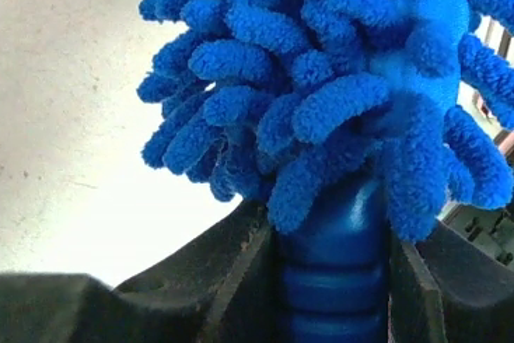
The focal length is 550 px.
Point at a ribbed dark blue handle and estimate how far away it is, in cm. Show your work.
Pixel: (332, 273)
Opposite edges: (279, 314), (385, 315)
Size in the image = sqrt((385 - 279)^2 + (315 - 314)^2) = 106 px
Physical size: about 2.0 cm
Distance = focal length * physical size / size in the image = 550 * 2.0 / 106 = 10.4 cm
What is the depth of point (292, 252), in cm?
10.2
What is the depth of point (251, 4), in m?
0.102
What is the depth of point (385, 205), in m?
0.103
